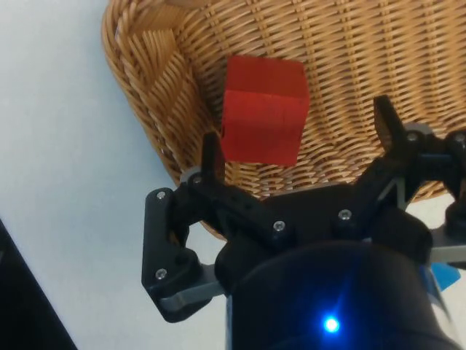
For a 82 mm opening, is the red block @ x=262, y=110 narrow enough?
yes
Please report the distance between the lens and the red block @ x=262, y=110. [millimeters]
256 mm
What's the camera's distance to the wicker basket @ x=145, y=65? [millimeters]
255 mm
